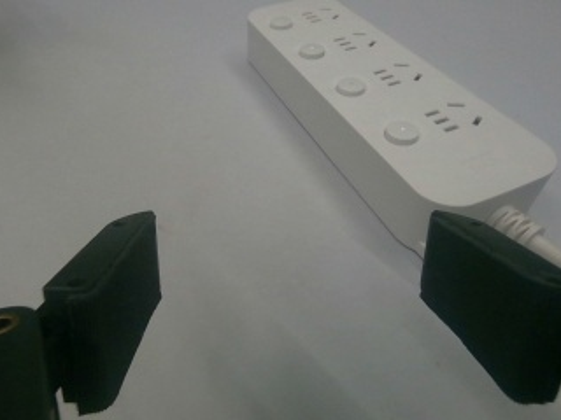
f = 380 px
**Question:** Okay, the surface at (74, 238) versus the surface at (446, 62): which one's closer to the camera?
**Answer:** the surface at (74, 238)

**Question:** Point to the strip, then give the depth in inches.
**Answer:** (393, 112), 7.2 inches

